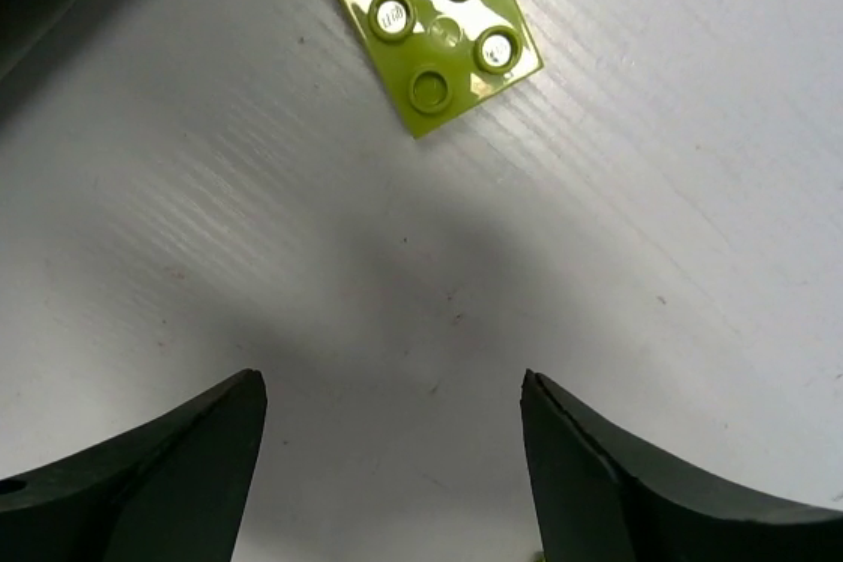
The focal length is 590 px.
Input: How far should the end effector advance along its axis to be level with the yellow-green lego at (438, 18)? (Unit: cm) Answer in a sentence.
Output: In the pointing direction, the distance still to close between the jaws and the yellow-green lego at (438, 18) is 5.8 centimeters.
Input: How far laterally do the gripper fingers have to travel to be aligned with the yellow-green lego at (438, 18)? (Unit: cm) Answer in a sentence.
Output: The sideways correction needed to align the end effector with the yellow-green lego at (438, 18) is 1.1 centimeters to the right.
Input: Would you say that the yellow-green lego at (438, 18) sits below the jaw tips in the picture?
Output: No.
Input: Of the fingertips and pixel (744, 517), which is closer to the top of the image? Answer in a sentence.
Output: The fingertips are closer to the top edge than pixel (744, 517).
